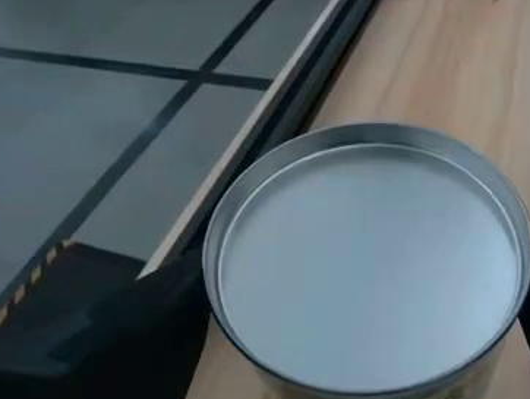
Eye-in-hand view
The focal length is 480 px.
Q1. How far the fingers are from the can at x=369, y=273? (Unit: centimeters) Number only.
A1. 2

